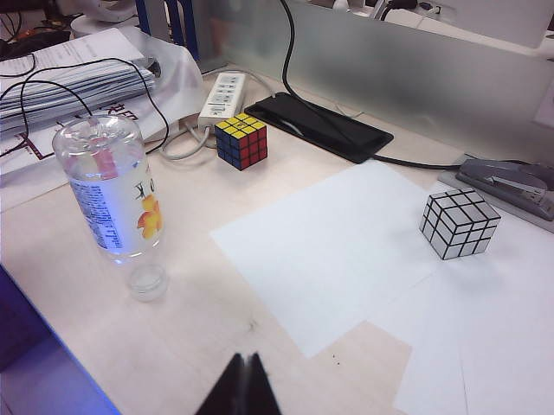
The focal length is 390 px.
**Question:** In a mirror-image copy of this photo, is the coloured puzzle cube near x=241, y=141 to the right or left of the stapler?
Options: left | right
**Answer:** right

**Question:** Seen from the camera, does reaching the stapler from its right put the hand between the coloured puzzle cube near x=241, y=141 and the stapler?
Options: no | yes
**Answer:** no

